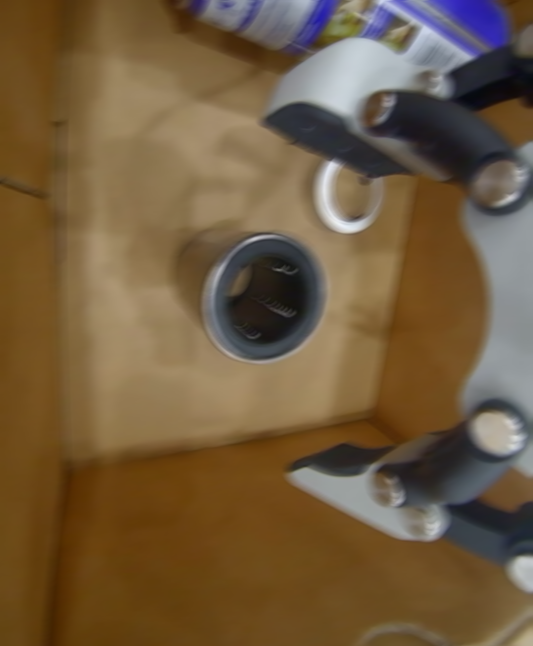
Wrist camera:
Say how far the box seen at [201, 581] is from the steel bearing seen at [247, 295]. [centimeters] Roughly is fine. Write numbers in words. thirteen centimetres
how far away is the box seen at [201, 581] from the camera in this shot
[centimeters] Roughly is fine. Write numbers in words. fourteen centimetres
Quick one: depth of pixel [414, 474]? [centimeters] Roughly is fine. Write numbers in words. eight centimetres
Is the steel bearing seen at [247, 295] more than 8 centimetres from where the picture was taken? yes
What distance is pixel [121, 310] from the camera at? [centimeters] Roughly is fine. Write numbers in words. seventeen centimetres
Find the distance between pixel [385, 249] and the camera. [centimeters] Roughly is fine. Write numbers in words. twenty-three centimetres
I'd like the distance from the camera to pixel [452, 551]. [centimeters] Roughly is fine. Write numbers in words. sixteen centimetres
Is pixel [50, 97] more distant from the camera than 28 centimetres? no
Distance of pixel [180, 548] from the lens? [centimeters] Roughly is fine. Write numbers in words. fifteen centimetres
